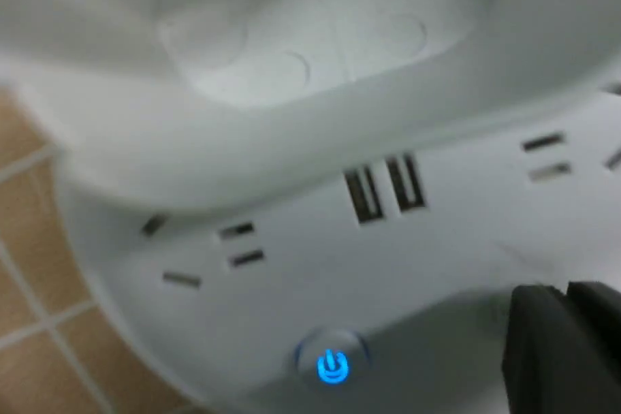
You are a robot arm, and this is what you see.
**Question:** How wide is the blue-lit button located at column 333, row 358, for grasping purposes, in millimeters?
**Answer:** 16 millimeters

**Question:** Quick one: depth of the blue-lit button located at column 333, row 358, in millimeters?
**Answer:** 134 millimeters

